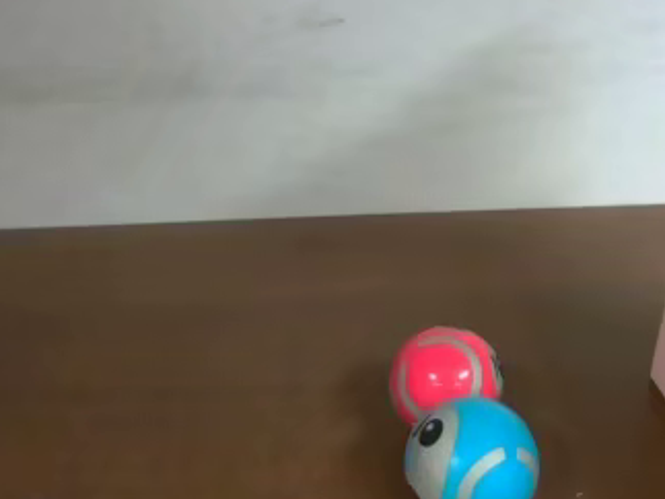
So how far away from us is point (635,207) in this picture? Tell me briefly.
Depth: 60.8 cm.
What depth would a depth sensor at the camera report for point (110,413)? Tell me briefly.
The depth is 39.2 cm.
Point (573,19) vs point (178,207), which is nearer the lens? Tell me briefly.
Should be point (573,19).
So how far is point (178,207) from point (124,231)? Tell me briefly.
They're about 5.3 cm apart.
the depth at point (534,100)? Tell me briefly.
Looks like 58.0 cm.
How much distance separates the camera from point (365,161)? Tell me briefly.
It's about 61.3 cm away.
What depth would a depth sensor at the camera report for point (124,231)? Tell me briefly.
Point (124,231) sits about 63.1 cm away.
